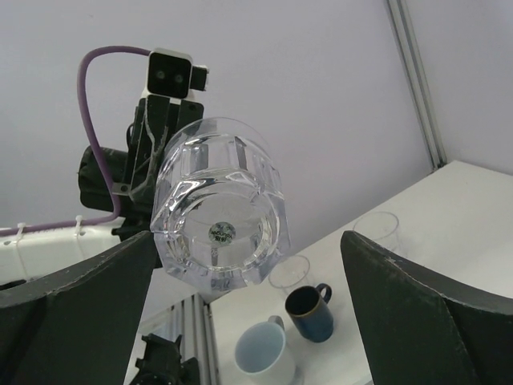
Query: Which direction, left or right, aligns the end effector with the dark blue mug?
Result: Should be right.
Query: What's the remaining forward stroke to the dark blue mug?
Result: Around 4 inches forward.
